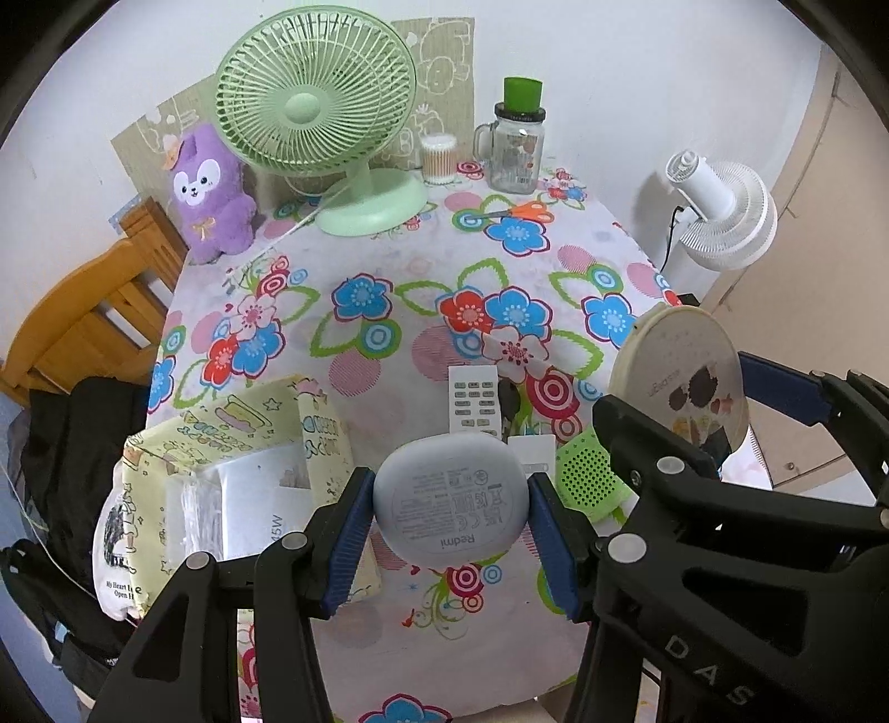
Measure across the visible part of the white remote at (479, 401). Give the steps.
Physical size ≈ 4.4 cm
Opposite edges: (448, 402), (499, 401)
Apparent size = √((499 − 448)² + (402 − 401)²) = 51 px
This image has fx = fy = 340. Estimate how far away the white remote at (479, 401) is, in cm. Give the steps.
Depth = focal length × physical size ÷ apparent size = 340 × 4.4 ÷ 51 = 29.3 cm
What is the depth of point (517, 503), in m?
0.104
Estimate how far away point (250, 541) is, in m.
0.251
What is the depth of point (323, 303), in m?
0.375
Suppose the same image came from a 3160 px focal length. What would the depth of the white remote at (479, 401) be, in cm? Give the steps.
Depth = focal length × physical size ÷ apparent size = 3160 × 4.4 ÷ 51 = 272.6 cm
